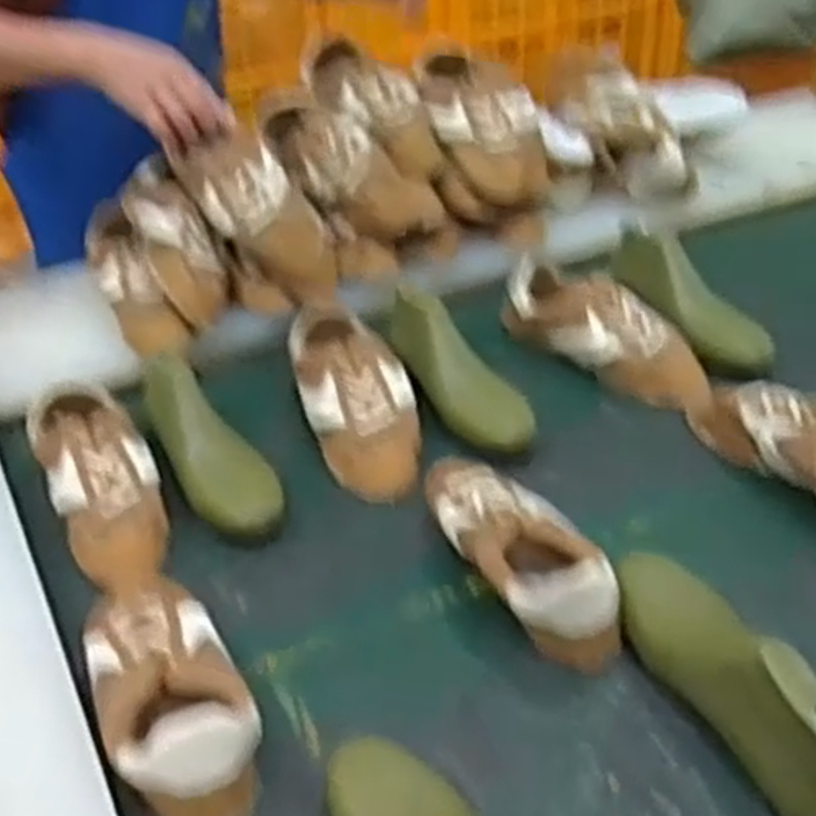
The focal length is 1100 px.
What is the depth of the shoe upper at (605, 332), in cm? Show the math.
Edge pixels: (506, 277), (711, 388)
Actual size: about 24.4 cm
Apparent size = sqrt((711 - 506)^2 + (388 - 277)^2) = 233 px
Distance from the camera = focal length * actual size / apparent size = 1100 * 24.4 / 233 = 115.2 cm
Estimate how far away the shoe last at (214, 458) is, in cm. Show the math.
Edge pixels: (143, 365), (278, 530)
Actual size: about 20.0 cm
Apparent size = sqrt((278 - 143)^2 + (530 - 365)^2) = 213 px
Distance from the camera = focal length * actual size / apparent size = 1100 * 20.0 / 213 = 103.3 cm
